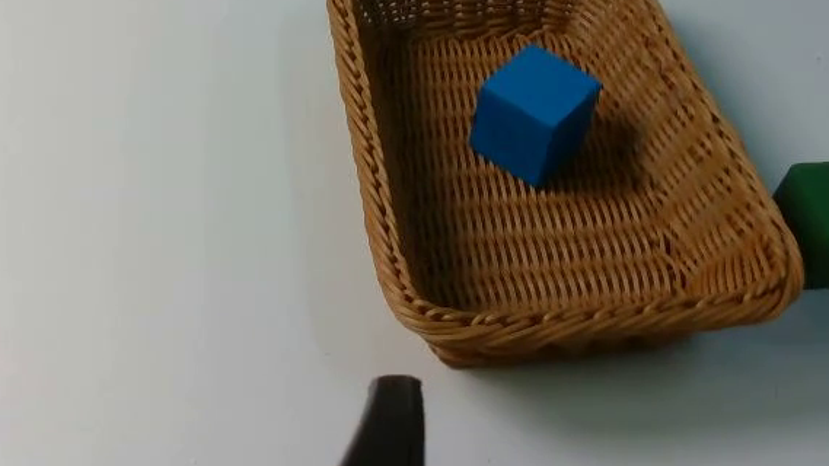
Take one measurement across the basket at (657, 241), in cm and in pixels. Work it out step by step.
True size ≈ 19.8 cm
Edge pixels: (357, 172), (715, 106)
Apparent size = √((715 − 357)² + (172 − 106)²) = 364 px
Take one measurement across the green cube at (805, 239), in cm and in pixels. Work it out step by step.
True size ≈ 6.6 cm
Edge pixels: (805, 163), (805, 287)
Apparent size = 287 − 163 = 124 px
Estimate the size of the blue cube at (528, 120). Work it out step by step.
True size ≈ 6.9 cm
Edge pixels: (503, 167), (561, 60)
Apparent size = √((561 − 503)² + (167 − 60)²) = 122 px
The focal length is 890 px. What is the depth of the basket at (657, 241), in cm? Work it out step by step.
Distance from the camera = focal length × true size / apparent size = 890 × 19.8 / 364 = 48.4 cm
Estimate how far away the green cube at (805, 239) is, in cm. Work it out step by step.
Distance from the camera = focal length × true size / apparent size = 890 × 6.6 / 124 = 47.4 cm
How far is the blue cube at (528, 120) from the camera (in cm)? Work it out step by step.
Distance from the camera = focal length × true size / apparent size = 890 × 6.9 / 122 = 50.3 cm
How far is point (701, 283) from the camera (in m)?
0.462
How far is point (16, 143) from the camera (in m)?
0.529
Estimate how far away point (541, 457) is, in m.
0.419
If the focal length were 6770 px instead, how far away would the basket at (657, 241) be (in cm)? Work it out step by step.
Distance from the camera = focal length × true size / apparent size = 6770 × 19.8 / 364 = 368.3 cm
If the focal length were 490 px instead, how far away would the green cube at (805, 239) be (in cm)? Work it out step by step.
Distance from the camera = focal length × true size / apparent size = 490 × 6.6 / 124 = 26.1 cm
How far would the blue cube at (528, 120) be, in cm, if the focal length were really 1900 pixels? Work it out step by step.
Distance from the camera = focal length × true size / apparent size = 1900 × 6.9 / 122 = 107.5 cm
